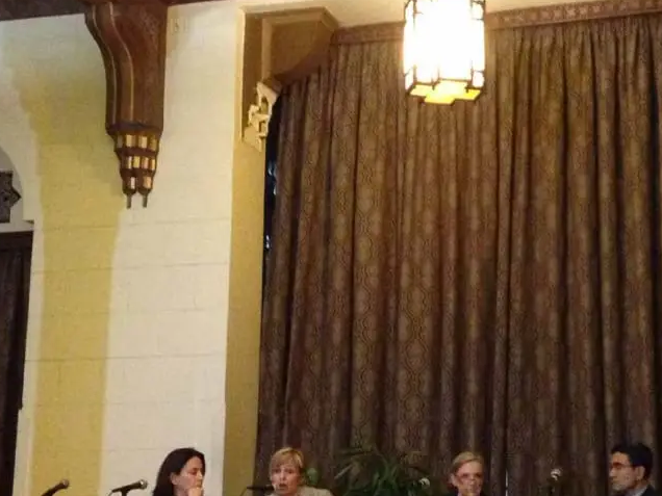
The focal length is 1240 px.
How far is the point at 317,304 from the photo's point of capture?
860 centimetres

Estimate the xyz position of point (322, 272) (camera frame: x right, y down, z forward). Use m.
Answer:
(-0.06, 0.17, 8.66)

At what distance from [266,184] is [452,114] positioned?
1447 mm

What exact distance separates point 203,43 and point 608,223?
9.90 ft

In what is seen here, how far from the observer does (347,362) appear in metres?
8.40

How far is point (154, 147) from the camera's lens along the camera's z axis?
8528mm

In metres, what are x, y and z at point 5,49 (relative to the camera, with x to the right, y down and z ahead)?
(-2.32, -1.42, 9.28)

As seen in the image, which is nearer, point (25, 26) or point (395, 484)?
point (395, 484)

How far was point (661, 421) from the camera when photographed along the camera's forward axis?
766 cm

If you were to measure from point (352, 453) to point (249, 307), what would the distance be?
4.64 feet

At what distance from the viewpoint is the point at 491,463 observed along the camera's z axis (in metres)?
7.87

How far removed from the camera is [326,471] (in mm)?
8091

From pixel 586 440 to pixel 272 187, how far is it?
9.77 ft

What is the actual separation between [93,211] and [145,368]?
1.17 metres

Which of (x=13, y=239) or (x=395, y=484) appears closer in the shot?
(x=395, y=484)

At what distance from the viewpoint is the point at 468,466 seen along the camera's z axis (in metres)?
6.35

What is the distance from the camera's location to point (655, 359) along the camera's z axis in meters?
7.76

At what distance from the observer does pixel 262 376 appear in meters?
8.62

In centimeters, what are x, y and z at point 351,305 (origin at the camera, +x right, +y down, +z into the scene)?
(14, 39, 850)

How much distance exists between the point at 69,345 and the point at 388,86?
2.82 meters
